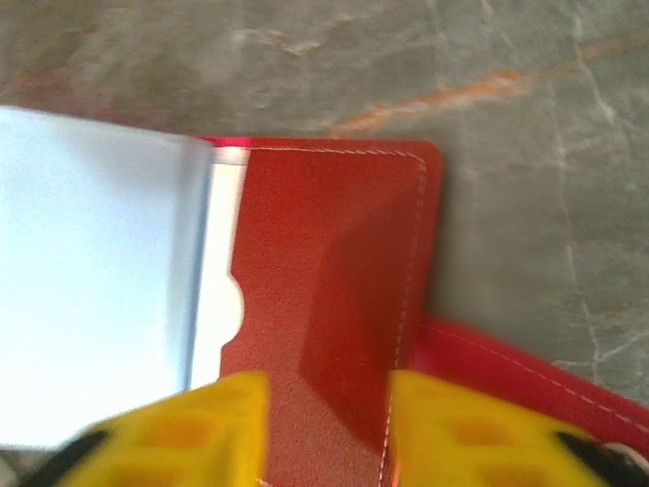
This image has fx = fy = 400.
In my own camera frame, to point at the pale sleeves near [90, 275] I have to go up.
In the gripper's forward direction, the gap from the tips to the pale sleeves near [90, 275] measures 0.03 m.
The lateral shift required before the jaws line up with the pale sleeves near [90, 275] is 0.07 m to the left.
